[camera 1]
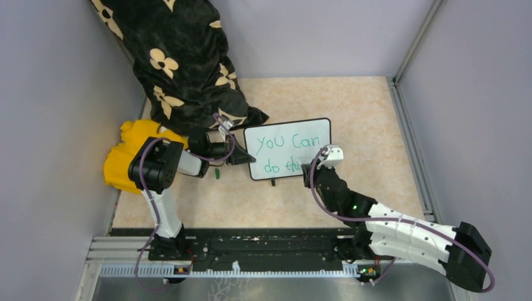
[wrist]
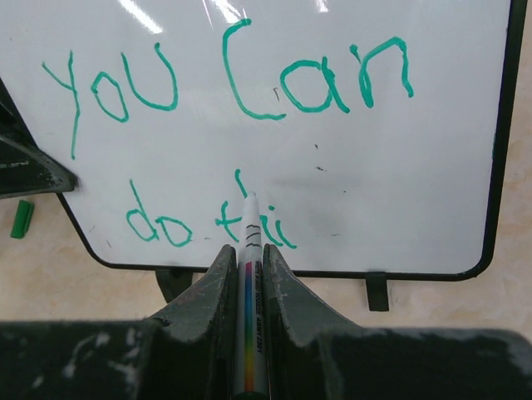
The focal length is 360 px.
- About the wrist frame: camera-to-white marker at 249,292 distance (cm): 10.0
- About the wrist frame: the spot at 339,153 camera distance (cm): 19.6
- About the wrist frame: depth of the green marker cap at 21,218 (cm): 37.4
